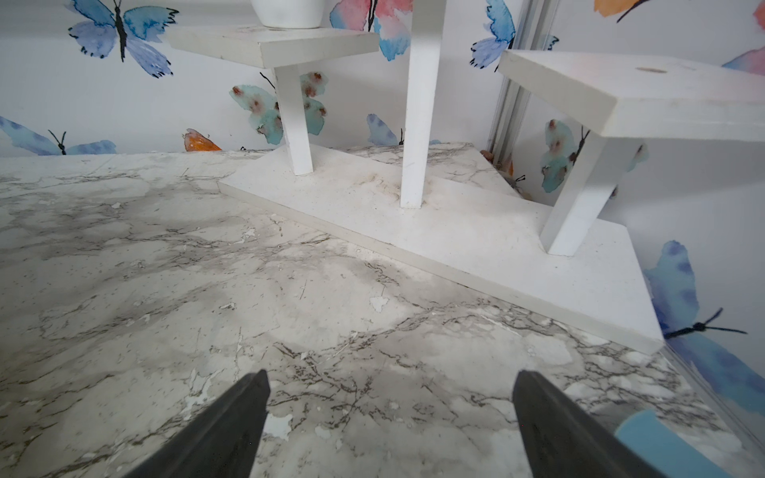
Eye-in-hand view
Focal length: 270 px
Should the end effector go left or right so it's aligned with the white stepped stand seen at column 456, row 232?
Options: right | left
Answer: right
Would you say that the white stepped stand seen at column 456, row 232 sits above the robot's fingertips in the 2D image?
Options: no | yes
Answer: yes
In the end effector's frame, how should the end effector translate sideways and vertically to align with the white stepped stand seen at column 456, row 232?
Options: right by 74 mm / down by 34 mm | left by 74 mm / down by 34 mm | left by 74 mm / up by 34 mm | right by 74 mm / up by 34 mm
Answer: right by 74 mm / down by 34 mm
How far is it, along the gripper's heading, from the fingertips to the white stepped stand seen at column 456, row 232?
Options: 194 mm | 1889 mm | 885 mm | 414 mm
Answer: 194 mm
